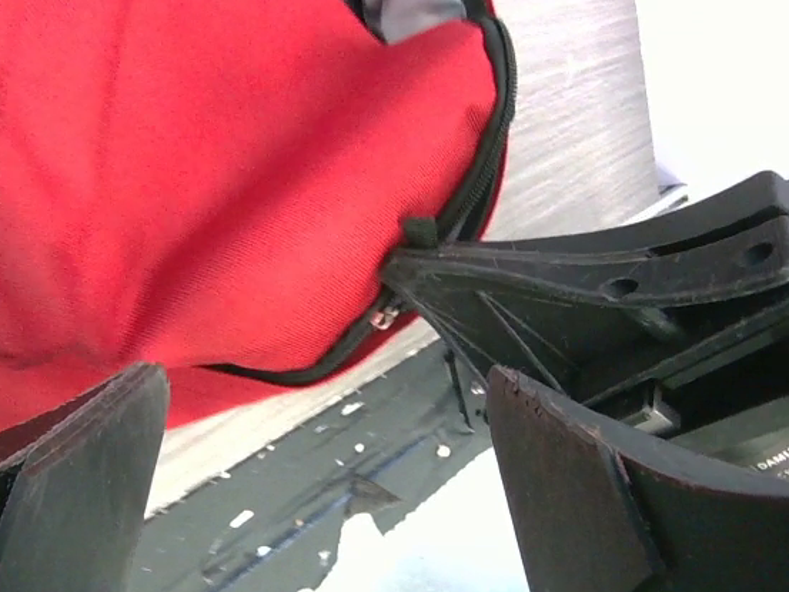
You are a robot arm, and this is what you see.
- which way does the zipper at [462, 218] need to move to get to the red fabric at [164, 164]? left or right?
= left
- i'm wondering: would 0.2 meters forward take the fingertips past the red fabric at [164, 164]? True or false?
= True
